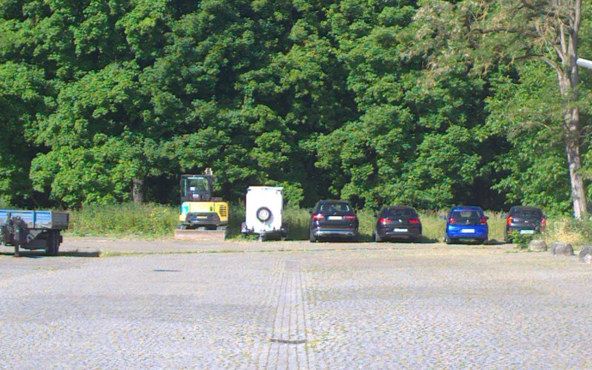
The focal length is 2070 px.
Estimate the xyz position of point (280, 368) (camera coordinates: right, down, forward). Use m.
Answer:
(-0.15, 1.76, 19.91)

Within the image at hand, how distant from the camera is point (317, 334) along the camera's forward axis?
25.7 m

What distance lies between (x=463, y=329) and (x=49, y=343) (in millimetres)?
5491

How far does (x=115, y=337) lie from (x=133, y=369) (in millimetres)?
4552

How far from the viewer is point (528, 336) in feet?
77.2

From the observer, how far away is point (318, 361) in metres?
20.9

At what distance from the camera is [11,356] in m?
20.5

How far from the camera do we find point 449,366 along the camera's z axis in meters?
19.4

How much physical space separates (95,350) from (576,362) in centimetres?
518

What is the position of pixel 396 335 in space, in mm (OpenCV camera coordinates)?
(1205, 1799, 24870)

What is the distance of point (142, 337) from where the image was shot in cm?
2400

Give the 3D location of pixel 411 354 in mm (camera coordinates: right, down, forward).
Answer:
(1182, 1718, 21116)

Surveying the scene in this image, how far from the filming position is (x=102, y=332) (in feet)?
80.9

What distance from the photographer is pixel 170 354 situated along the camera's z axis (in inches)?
829

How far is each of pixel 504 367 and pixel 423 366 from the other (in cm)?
85

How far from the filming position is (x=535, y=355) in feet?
67.0
